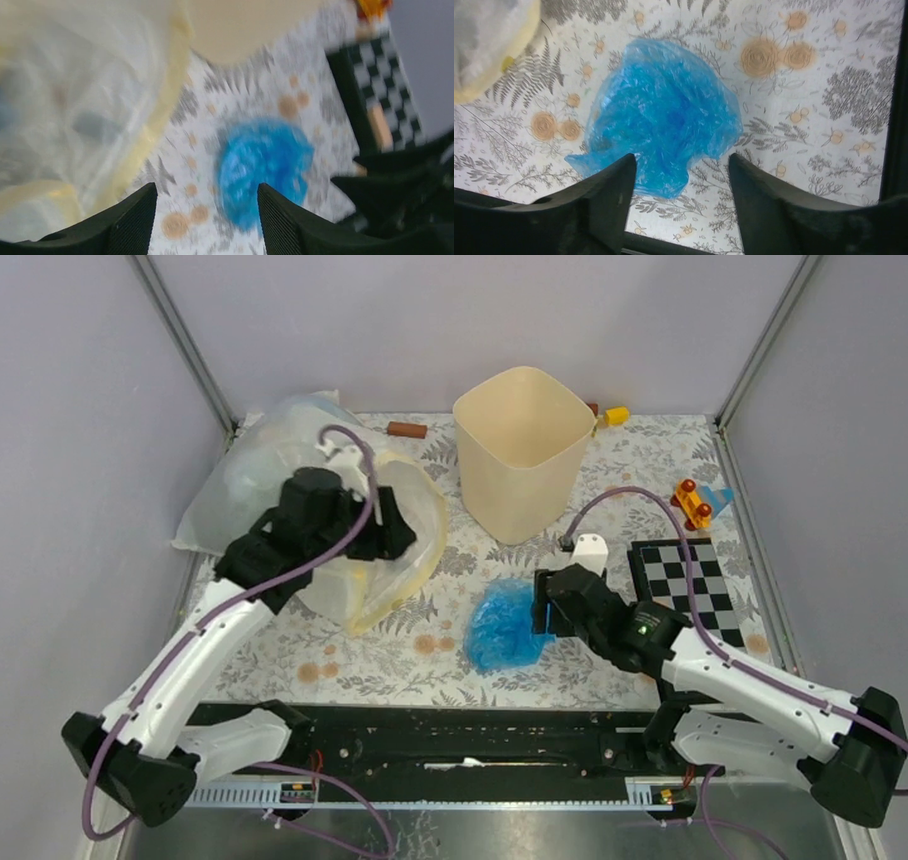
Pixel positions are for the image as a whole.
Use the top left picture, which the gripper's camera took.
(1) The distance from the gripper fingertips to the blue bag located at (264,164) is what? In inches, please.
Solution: 11.3 inches, roughly.
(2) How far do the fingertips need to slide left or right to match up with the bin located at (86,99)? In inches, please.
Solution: That's 6.1 inches left.
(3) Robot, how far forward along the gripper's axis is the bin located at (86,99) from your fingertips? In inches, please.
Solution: Roughly 7.2 inches.
